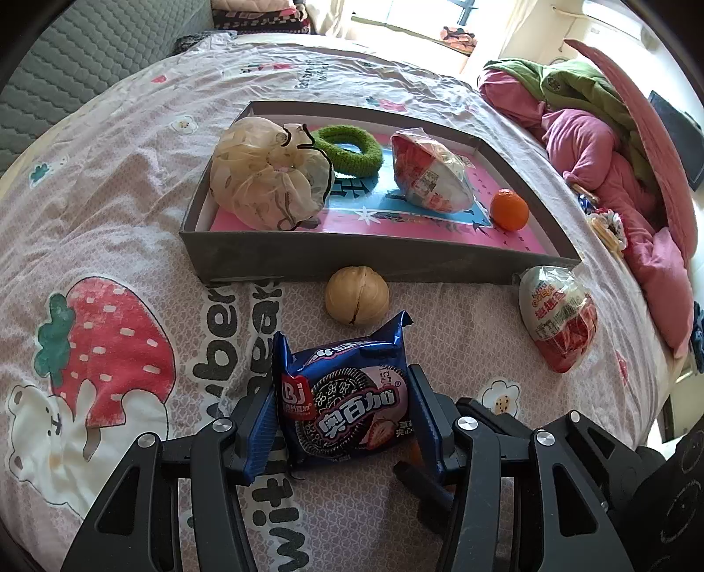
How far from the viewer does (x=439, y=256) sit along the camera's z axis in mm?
149

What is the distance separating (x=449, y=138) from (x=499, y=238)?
0.599ft

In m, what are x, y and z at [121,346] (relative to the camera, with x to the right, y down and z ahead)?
(-0.114, 0.023, 0.100)

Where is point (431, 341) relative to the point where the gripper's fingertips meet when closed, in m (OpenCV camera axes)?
(0.048, -0.012, 0.018)

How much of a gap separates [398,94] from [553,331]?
509 mm

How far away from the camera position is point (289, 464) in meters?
0.104

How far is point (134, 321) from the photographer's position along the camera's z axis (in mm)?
108

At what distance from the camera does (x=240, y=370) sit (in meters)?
0.119

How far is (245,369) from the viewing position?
120mm

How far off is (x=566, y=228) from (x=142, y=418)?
1.595 ft

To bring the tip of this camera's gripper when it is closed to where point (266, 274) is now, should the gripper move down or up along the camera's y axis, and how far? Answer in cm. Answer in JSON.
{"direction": "up", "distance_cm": 5.0}

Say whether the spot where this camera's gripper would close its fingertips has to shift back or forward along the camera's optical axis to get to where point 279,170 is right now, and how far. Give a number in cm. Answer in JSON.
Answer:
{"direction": "forward", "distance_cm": 2.3}

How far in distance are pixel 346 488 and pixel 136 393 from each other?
0.108 m

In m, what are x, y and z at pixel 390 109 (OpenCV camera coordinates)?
(0.068, -0.310, 0.354)

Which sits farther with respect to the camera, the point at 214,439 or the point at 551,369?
the point at 551,369

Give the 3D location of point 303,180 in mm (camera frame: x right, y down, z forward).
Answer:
(-28, -76, 158)

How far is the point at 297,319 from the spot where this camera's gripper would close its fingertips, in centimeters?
3.7

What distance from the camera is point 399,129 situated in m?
0.281

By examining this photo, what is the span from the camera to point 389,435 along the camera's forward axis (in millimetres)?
108

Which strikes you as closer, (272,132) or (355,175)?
(272,132)

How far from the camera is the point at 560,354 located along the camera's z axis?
0.139m

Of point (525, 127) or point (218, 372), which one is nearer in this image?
point (218, 372)

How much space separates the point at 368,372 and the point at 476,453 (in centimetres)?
5.3

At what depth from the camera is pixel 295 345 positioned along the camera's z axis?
0.428 feet

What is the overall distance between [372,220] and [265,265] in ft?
0.280

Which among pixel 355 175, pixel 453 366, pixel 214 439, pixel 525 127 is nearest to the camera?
pixel 214 439

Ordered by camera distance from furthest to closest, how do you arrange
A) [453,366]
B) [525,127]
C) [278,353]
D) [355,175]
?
[525,127]
[355,175]
[453,366]
[278,353]
